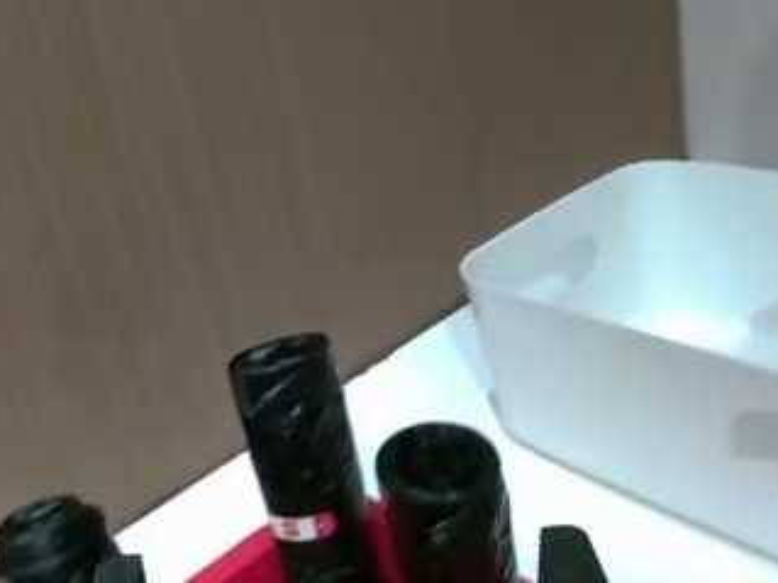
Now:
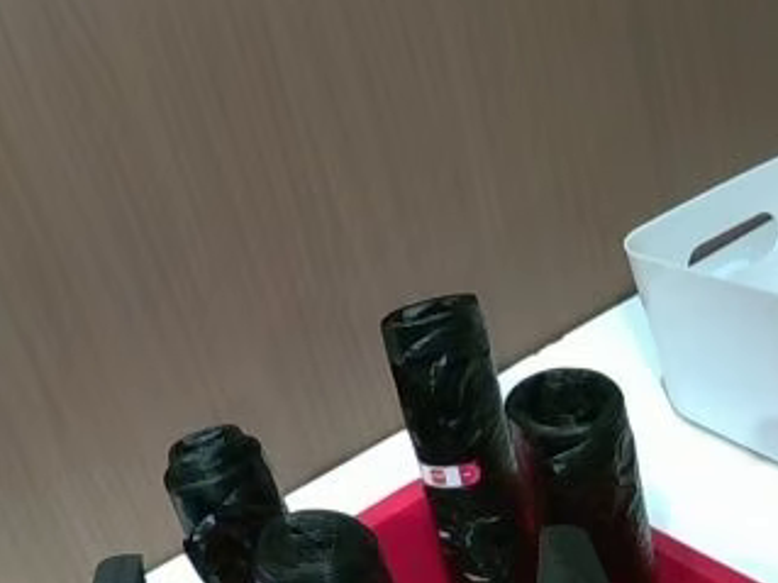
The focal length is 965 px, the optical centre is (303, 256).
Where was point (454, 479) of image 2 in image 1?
[309, 531]
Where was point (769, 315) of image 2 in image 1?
[605, 345]
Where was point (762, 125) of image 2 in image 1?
[570, 143]
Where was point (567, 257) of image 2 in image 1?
[392, 274]
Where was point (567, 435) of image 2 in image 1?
[445, 502]
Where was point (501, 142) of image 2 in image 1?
[330, 159]
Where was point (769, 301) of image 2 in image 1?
[606, 331]
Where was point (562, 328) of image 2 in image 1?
[387, 345]
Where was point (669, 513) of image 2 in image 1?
hidden
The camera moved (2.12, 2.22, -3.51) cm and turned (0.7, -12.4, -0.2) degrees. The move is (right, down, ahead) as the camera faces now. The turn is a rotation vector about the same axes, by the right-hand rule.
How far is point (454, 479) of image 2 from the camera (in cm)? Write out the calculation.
In image 1: (309, 531)
Lens distortion: small
Without the rotation = (309, 531) rotated by (-0.7, 12.4, 0.2) degrees = (521, 551)
Disparity in y = 551 - 479 = 72 px
Pixels from centre = 551 - 256 = 295 px
Depth = (focal length * move down - pixels from centre * move ahead) / disparity = (965 * 2.22 - 295 * (-3.51)) / 72 = (2142.3 - (-1035.45)) / 72 = 3177.75 / 72 = 44.1 cm
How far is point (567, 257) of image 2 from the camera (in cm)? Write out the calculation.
In image 1: (392, 274)
Lens distortion: small
Without the rotation = (392, 274) rotated by (-0.7, 12.4, 0.2) degrees = (610, 288)
Disparity in x = 610 - 567 = 43 px
Pixels from centre = 610 - 303 = 307 px
Depth = (focal length * move right - pixels from centre * move ahead) / disparity = (965 * 2.12 - 307 * (-3.51)) / 43 = (2045.8 - (-1077.57)) / 43 = 3123.37 / 43 = 72.6 cm
